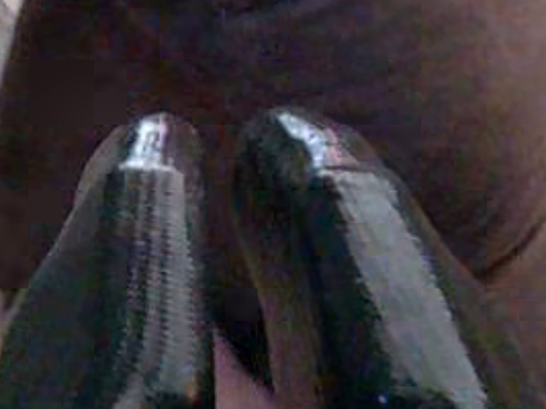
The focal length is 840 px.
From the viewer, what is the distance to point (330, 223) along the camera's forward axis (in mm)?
71

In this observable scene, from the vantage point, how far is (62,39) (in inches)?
14.41

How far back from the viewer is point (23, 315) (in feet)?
0.216

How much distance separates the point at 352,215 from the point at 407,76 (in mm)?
229

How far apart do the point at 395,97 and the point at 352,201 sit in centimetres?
22.9

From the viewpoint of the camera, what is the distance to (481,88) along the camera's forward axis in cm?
30.0

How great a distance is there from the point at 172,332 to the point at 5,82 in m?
0.411

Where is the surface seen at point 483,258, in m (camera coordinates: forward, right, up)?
(0.350, 0.083, -0.021)

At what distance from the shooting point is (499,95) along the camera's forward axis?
30.4 cm

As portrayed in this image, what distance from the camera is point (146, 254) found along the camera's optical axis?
0.067 m

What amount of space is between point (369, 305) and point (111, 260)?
0.020 m

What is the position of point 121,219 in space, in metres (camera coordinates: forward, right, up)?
(0.070, -0.013, -0.001)

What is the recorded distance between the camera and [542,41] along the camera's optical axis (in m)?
0.310

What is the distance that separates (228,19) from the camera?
286mm

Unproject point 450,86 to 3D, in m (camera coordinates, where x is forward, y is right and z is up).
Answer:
(0.297, 0.061, 0.041)

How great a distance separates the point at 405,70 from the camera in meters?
0.291

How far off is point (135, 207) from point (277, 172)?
0.016 m
